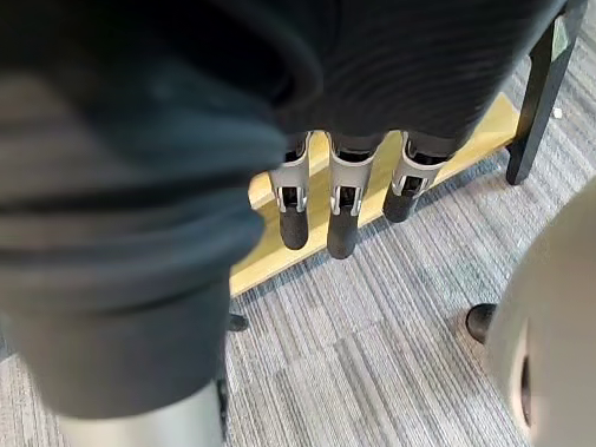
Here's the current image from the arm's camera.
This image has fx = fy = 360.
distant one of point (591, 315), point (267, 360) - Point (267, 360).
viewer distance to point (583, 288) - 0.106 meters.
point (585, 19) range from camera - 0.580 meters.
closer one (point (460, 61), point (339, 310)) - Point (460, 61).
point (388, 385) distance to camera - 0.522 meters.
